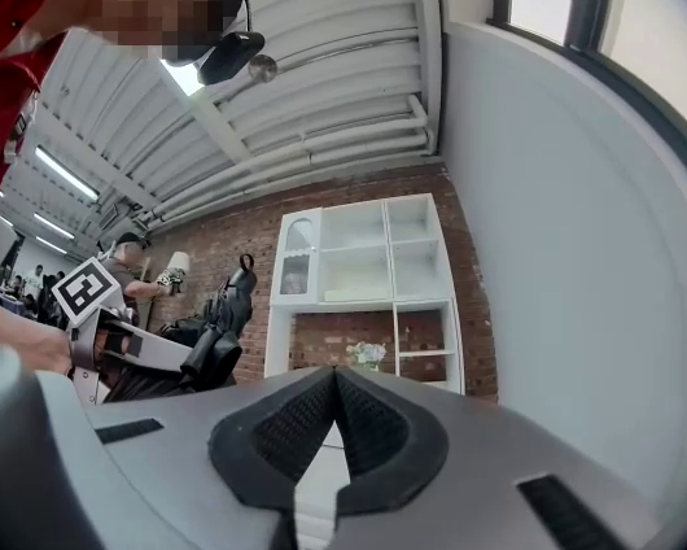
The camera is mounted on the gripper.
Comparing the spot at [440, 384] with the spot at [445, 183], the nearer to the camera is the spot at [440, 384].
From the lens, the spot at [499, 199] is about 87.8cm away.
Between the spot at [495, 195] and the spot at [214, 319], the one lying at greater depth is the spot at [495, 195].
The camera sees the spot at [416, 339] at a depth of 116.7cm.
Measured from the camera, the spot at [485, 110] is 75.8cm away.
